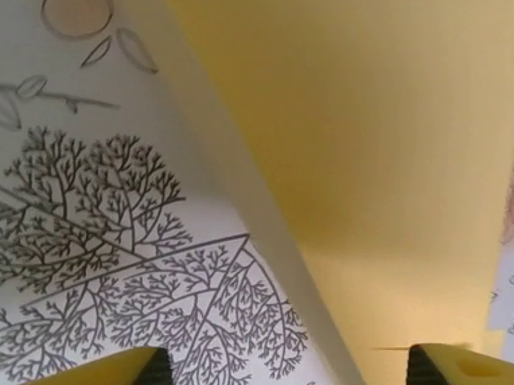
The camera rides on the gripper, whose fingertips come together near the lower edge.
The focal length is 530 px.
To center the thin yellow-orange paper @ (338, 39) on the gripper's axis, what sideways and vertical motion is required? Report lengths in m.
Go 0.011 m right and 0.049 m up.

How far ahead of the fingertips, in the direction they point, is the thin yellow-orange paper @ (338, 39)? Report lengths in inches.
1.8 in in the pointing direction.

